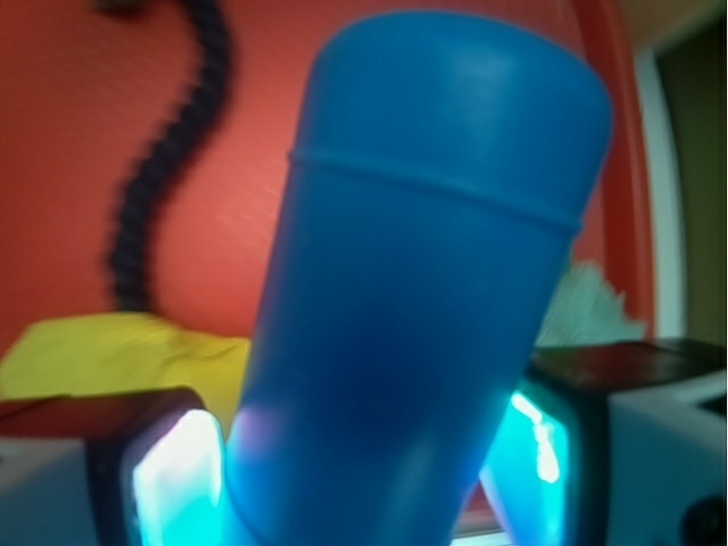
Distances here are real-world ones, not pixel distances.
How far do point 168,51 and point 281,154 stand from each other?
0.242ft

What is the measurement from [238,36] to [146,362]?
0.16 metres

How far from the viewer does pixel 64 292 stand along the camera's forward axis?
16.9cm

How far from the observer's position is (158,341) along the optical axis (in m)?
0.15

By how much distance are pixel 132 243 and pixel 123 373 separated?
58 millimetres

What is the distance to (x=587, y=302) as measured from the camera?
16.1 centimetres

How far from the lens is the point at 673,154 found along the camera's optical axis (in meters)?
0.19

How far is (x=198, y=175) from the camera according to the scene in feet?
0.57

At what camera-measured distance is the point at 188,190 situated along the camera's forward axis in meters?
0.17

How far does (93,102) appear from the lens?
0.555 ft

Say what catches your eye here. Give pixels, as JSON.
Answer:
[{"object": "blue bottle", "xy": [421, 284]}]

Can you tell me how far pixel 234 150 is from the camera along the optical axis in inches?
6.96

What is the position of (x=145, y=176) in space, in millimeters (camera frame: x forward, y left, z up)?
(169, 93, 47)

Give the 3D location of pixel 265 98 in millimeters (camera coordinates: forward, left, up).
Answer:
(178, 39, 87)

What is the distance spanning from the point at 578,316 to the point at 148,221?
0.20m
